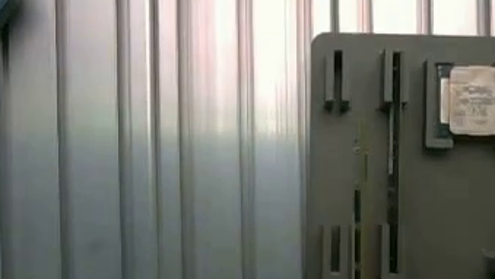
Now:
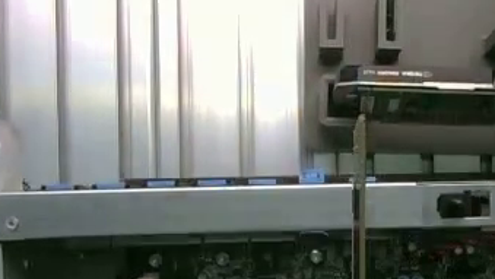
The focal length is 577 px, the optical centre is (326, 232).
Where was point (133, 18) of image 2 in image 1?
[136, 234]
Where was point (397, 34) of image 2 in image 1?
[400, 267]
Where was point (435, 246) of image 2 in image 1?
out of view
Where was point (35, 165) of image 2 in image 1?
out of view
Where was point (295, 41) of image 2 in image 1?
[298, 258]
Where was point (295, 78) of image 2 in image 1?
out of view
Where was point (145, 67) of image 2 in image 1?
out of view
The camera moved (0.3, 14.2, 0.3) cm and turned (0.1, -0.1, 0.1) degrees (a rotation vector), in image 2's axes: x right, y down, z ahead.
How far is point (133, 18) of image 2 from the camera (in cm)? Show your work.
Match in image 1: (136, 234)
Lens distortion: small
Corrected for the turn = (136, 234) rotated by (-0.1, 0.1, -0.1) degrees = (137, 235)
Disparity in y = 235 - 18 = 217 px
Pixels from centre = 235 - 232 = 3 px
Depth = (focal length × move down - pixels from centre × move ahead) / disparity = (577 × 14.2 - 3 × 0.3) / 217 = (8193.4 - 0.9) / 217 = 8192.5 / 217 = 37.8 cm
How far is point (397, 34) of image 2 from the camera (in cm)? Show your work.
Match in image 1: (400, 267)
Lens distortion: small
Corrected for the turn = (400, 267) rotated by (-0.1, 0.1, -0.1) degrees = (401, 268)
Disparity in y = 268 - 34 = 234 px
Pixels from centre = 268 - 232 = 36 px
Depth = (focal length × move down - pixels from centre × move ahead) / disparity = (577 × 14.2 - 36 × 0.3) / 234 = (8193.4 - 10.8) / 234 = 8182.6 / 234 = 35.0 cm
